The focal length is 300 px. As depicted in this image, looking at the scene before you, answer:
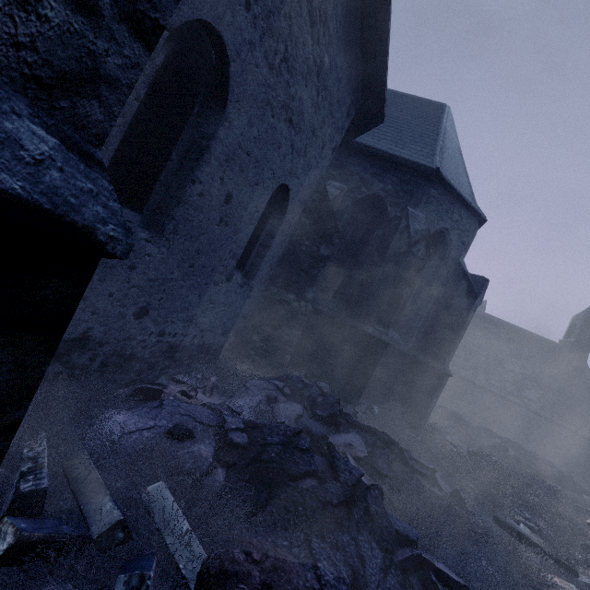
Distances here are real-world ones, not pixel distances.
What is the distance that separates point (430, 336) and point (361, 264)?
3.31m

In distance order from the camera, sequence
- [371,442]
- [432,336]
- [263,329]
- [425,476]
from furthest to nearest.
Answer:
[432,336], [263,329], [425,476], [371,442]

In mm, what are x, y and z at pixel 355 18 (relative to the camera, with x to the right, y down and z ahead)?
(1075, -4914, 5250)

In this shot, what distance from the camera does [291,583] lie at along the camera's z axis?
1969 millimetres

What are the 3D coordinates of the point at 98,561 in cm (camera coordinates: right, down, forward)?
(-110, 149, 165)

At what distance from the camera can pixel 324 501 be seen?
108 inches

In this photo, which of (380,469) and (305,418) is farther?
(305,418)

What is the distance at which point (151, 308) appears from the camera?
12.5 feet

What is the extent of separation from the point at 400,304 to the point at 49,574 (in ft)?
24.2

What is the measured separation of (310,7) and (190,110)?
2422mm

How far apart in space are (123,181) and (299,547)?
3.59 m

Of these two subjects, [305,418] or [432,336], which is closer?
[305,418]

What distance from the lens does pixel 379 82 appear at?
20.8 ft

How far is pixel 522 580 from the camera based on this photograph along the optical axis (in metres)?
3.53

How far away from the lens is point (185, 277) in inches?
164

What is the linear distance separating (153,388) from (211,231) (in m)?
2.25

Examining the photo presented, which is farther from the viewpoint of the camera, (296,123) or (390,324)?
(390,324)

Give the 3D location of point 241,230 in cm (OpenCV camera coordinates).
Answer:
(-90, -107, 493)

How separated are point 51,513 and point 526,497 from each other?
987 cm

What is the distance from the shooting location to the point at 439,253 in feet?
32.4

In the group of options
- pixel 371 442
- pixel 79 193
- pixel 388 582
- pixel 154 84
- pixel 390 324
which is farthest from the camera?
pixel 390 324

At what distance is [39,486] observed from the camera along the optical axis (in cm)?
171

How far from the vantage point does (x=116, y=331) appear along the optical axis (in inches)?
136
